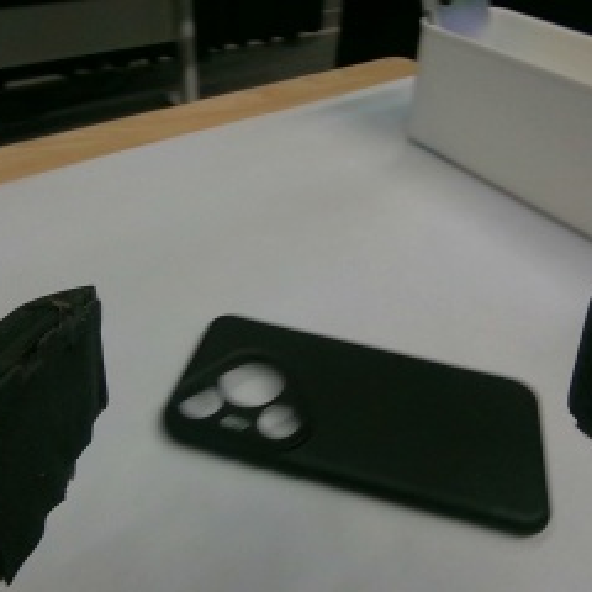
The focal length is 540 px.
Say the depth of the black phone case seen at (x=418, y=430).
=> 232 mm
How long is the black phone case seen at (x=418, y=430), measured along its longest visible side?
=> 160 mm
